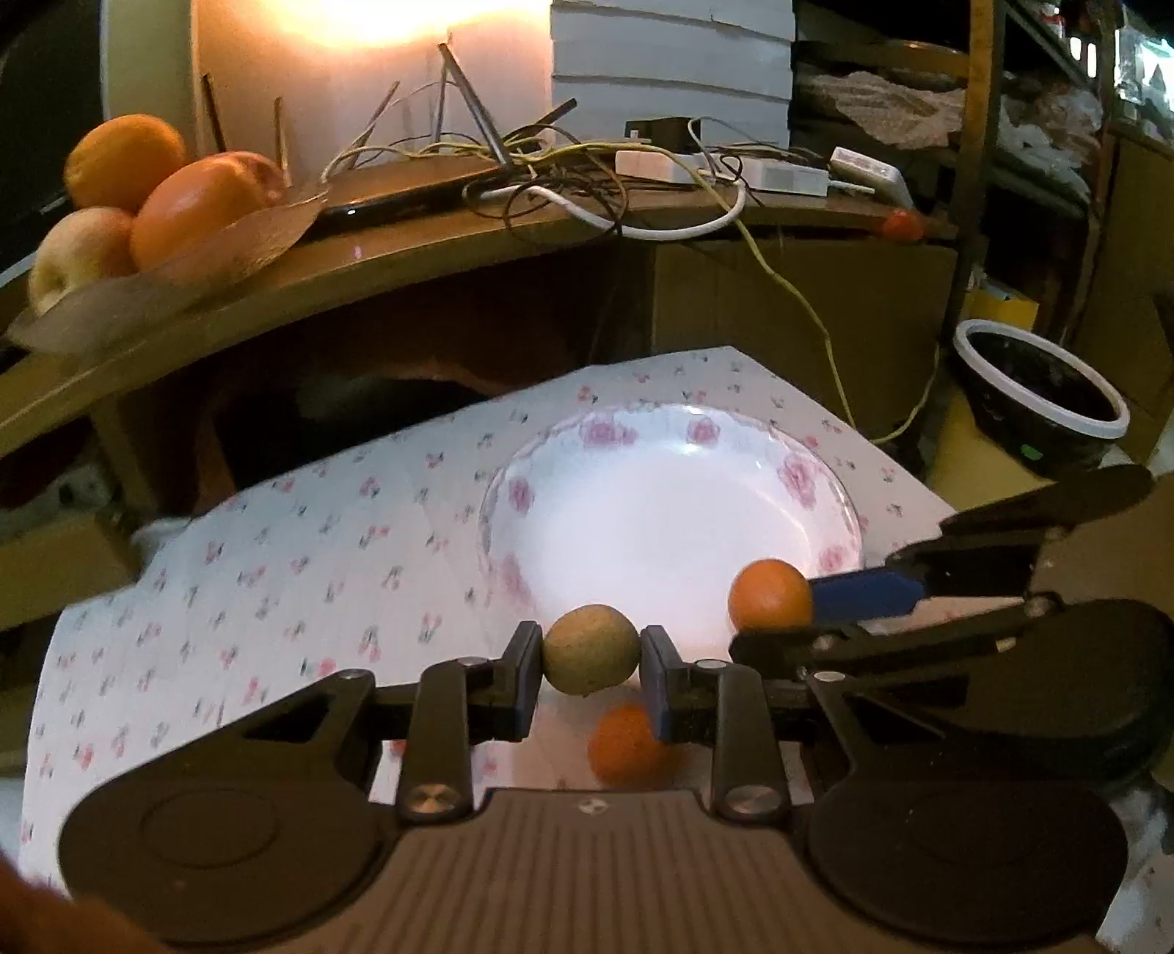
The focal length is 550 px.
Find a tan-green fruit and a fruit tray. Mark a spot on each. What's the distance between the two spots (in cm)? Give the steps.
Tan-green fruit: at (590, 650), depth ≈ 13.8 cm
Fruit tray: at (147, 287), depth ≈ 19.0 cm
Difference in the image plane ≈ 26.8 cm
Depth difference = 19.0 - 13.8 = 5.2 cm
Straight-line distance = √(difference in the image plane² + depth difference²) = √(26.8² + 5.2²) = 27.3 cm
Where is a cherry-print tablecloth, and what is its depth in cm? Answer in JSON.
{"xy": [294, 558], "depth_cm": 27.1}
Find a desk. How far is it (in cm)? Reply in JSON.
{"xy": [441, 250], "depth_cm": 28.5}
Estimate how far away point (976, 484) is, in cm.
51.3
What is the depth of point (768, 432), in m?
0.287
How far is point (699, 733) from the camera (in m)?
0.098
